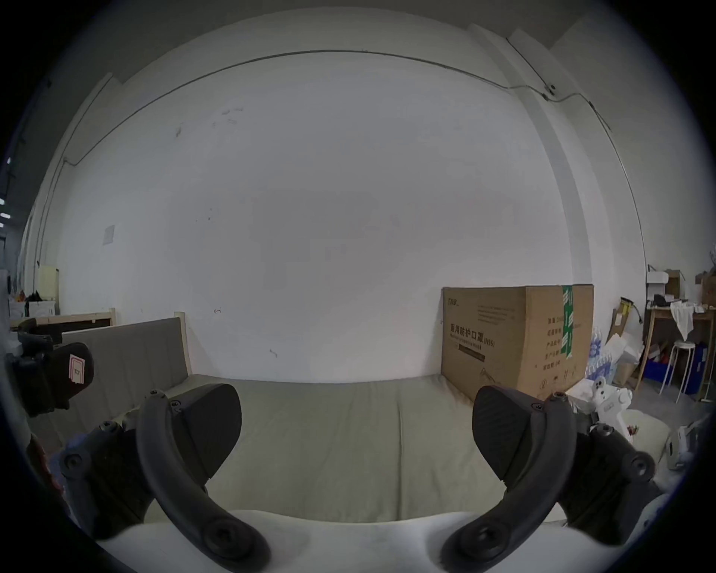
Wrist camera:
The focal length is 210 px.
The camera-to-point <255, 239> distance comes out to 102.8 cm.
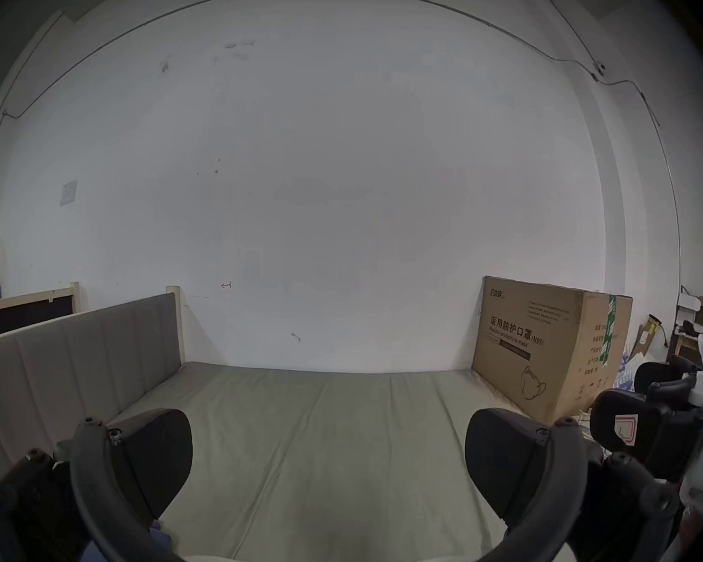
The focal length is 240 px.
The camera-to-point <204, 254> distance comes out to 98.3 cm.
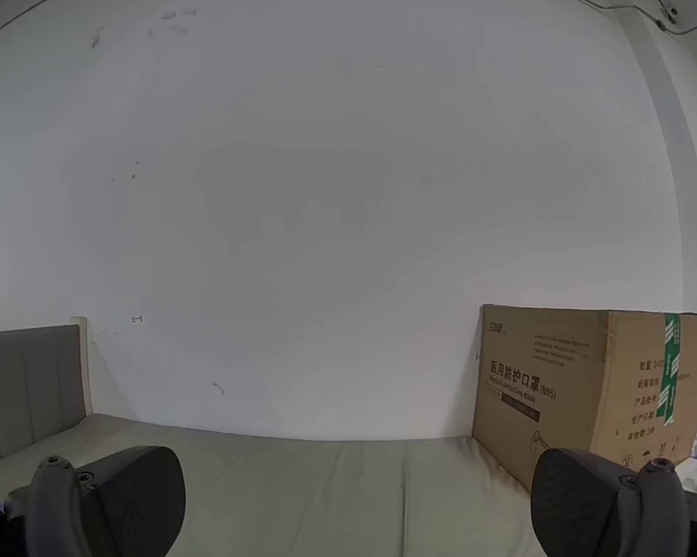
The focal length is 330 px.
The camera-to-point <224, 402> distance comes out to 101.5 cm.
